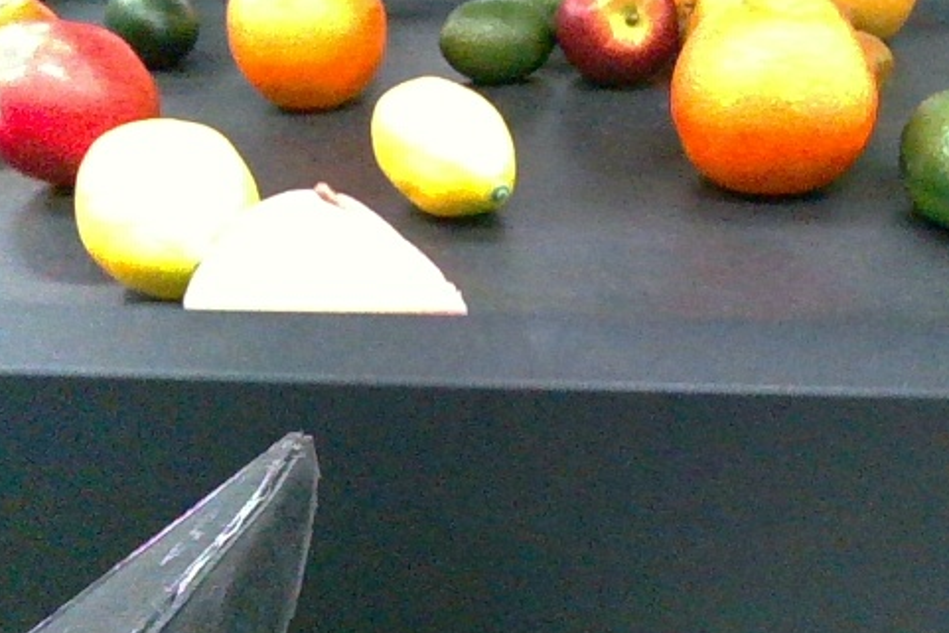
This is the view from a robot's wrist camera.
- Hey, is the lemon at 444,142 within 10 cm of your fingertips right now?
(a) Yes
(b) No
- b
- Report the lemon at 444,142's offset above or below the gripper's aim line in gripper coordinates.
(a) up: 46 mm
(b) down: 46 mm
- b
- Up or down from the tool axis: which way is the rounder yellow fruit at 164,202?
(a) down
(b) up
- a
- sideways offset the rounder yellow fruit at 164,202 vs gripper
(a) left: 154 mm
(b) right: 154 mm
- a
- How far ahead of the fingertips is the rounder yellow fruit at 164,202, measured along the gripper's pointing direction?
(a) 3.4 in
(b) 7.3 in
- b
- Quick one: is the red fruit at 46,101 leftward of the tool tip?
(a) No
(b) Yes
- b
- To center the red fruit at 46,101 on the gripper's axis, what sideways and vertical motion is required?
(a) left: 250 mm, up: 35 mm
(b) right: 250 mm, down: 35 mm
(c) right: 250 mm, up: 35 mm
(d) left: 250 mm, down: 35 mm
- d
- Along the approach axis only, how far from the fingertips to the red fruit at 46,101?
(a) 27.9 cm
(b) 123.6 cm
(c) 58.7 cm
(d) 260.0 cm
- a
